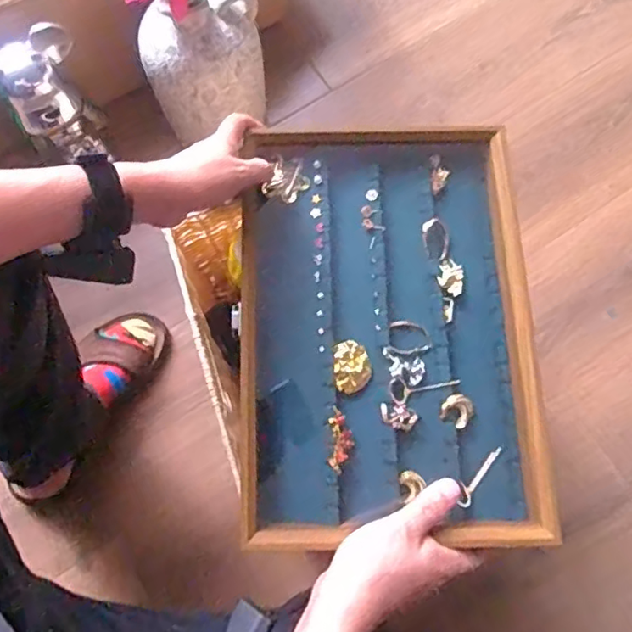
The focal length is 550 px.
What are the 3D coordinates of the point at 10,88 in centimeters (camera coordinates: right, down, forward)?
(-37.7, -27.9, 62.1)

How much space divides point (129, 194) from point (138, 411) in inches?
17.92

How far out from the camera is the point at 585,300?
0.832m

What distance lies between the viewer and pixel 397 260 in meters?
0.514

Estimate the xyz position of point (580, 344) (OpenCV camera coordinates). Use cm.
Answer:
(37.8, 3.6, 82.3)

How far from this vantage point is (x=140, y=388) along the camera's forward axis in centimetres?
78.0

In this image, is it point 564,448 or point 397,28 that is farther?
point 397,28

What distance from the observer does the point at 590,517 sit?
78.9 centimetres

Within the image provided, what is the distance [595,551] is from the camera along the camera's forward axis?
0.783 meters

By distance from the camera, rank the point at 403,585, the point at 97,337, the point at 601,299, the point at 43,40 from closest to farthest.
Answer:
the point at 403,585
the point at 43,40
the point at 97,337
the point at 601,299

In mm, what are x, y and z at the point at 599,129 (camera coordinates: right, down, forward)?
(463, -309, 888)

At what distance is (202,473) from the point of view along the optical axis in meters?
0.778

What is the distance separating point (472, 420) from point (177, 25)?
1.757 ft

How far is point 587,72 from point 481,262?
0.612m

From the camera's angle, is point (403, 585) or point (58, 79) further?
point (58, 79)

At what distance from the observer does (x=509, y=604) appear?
2.608 ft

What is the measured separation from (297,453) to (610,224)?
2.146ft

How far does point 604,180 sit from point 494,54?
10.92 inches

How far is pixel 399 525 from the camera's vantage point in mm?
436

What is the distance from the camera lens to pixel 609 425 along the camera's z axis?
814 mm

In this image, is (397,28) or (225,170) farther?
(397,28)

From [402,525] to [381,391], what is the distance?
106 mm

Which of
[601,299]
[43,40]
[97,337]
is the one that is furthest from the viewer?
[601,299]
